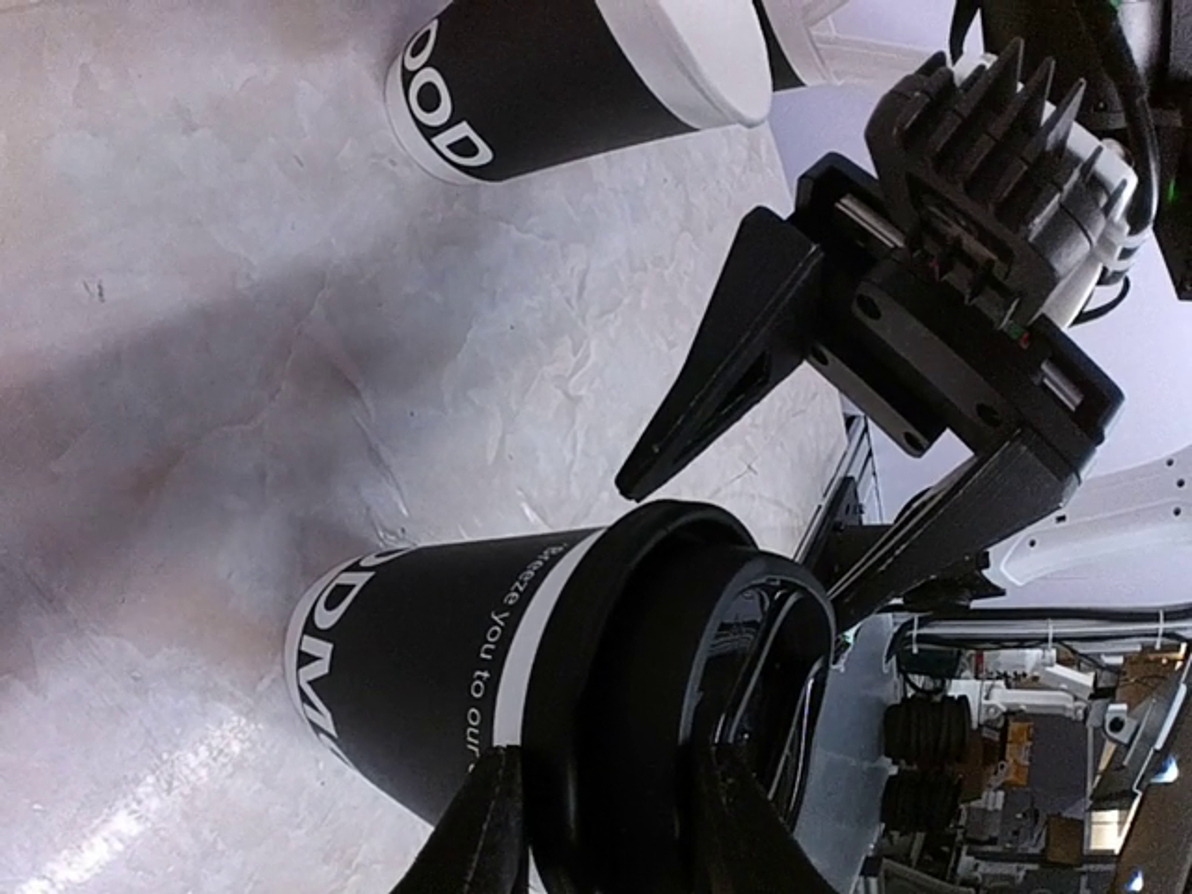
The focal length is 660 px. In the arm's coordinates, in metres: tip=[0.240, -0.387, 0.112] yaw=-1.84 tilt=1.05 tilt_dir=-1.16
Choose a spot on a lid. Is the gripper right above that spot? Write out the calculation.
Lid: at (697, 51)
Going straight down, the gripper lands at: (349, 695)
Error right in the image ≈ 0.040 m
Error up in the image ≈ 0.154 m
Image right, in the arm's axes = (cos(yaw), sin(yaw)) = (cos(-1.84), sin(-1.84)) = (-0.266, -0.964)
Image up, in the arm's axes = (-sin(yaw), cos(yaw)) = (0.964, -0.266)
Move = error right × image right + error up × image up = 0.040 × (-0.266, -0.964) + 0.154 × (0.964, -0.266) = (0.138, -0.080) m
New position = tip + move = (0.240, -0.387) + (0.138, -0.080) = (0.378, -0.467) m
Distance to move = √(0.138² + (-0.080)²) = 0.160 m
Lined up (within 0.02 m)? 0.160 ≥ 0.02, so no
